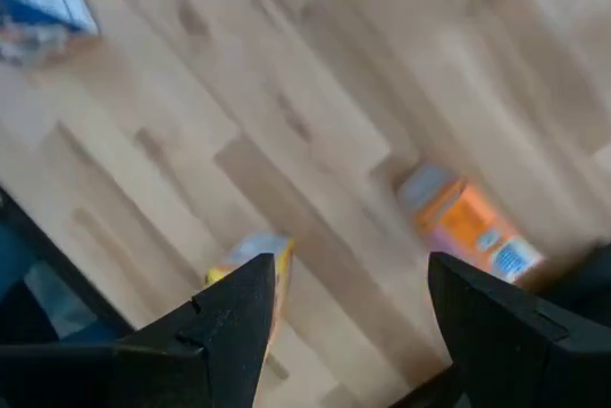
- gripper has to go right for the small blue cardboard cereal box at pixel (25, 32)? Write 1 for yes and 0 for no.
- 0
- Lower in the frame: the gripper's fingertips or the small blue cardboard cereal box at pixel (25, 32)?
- the gripper's fingertips
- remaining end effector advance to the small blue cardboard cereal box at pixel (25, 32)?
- around 20.9 centimeters
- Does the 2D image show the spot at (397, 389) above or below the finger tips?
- below
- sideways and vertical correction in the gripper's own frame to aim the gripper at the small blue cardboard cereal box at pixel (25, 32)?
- left 23.6 centimeters, then up 8.0 centimeters
